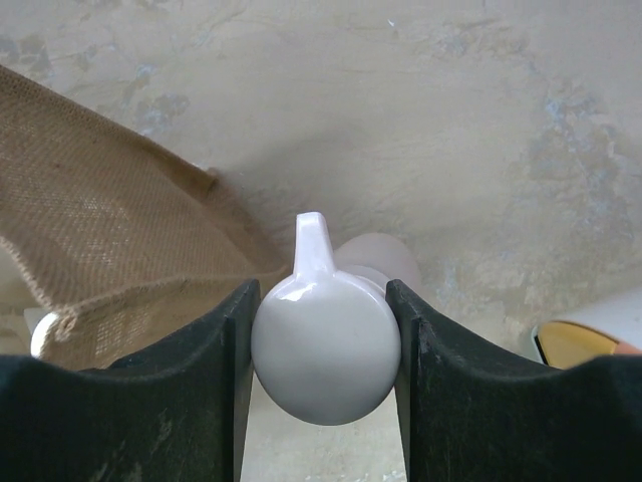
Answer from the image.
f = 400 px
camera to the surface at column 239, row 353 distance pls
11.5 cm or so.
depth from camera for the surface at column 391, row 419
It's about 35.8 cm away.
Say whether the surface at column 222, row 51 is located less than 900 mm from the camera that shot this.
yes
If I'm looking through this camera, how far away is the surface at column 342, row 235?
It's 37.5 cm away.
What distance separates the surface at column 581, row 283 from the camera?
34.4 cm, roughly.
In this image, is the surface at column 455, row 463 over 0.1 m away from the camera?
no
